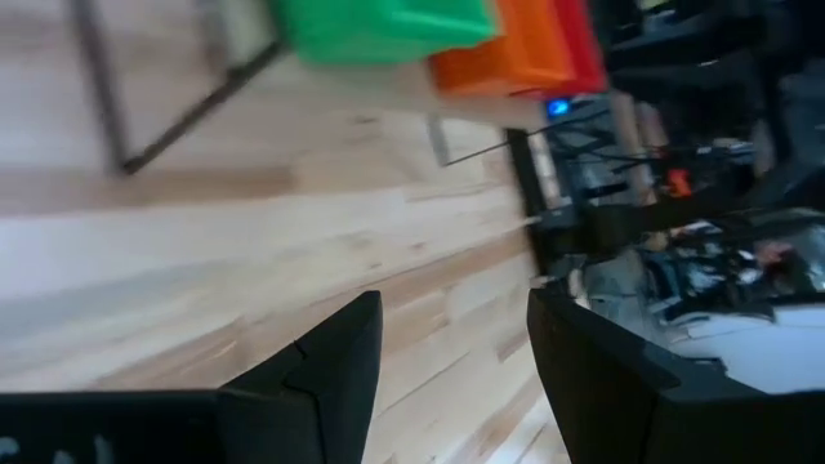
depth at the orange basket @ <517, 63>: 29.2 centimeters
gripper line-up move for the orange basket @ <517, 63>: Right: 6.0 centimeters, then up: 7.0 centimeters
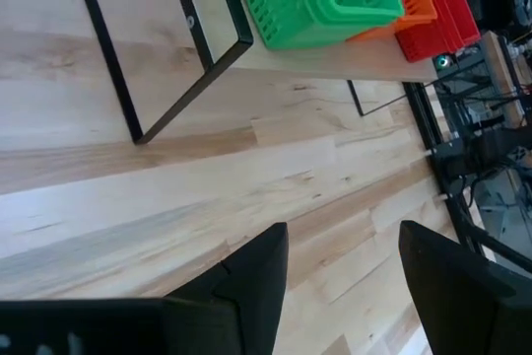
depth at the orange basket @ <422, 15>: 32.0 centimeters
gripper line-up move for the red basket @ <428, 39>: Right: 13.1 centimeters, then up: 8.5 centimeters
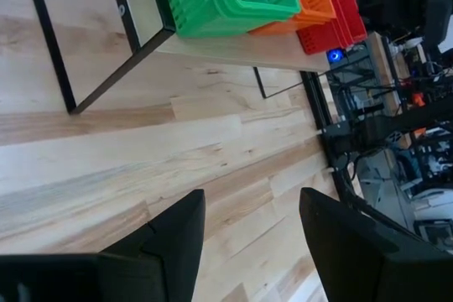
depth at the orange basket @ <317, 13>: 29.6 centimeters
gripper line-up move for the orange basket @ <317, 13>: Right: 8.8 centimeters, then up: 9.9 centimeters
